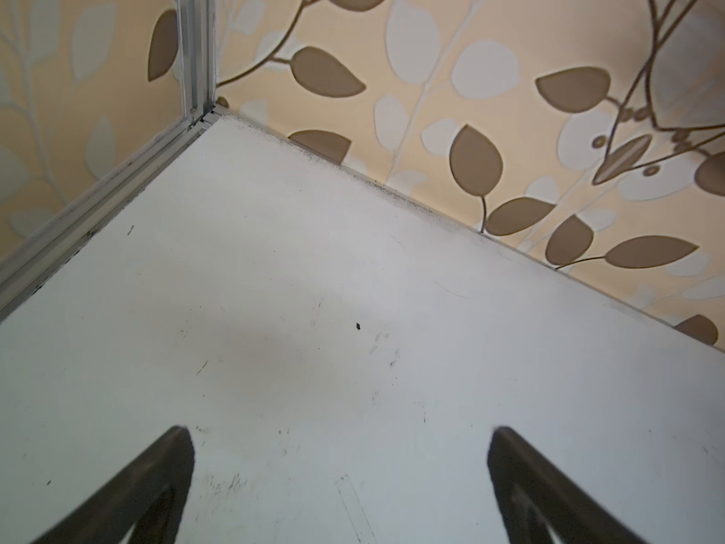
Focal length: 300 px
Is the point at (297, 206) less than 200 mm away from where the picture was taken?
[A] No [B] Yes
[A] No

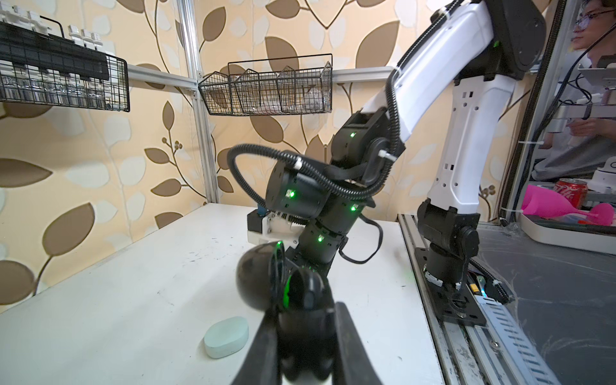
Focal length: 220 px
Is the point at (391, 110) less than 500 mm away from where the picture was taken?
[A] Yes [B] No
[A] Yes

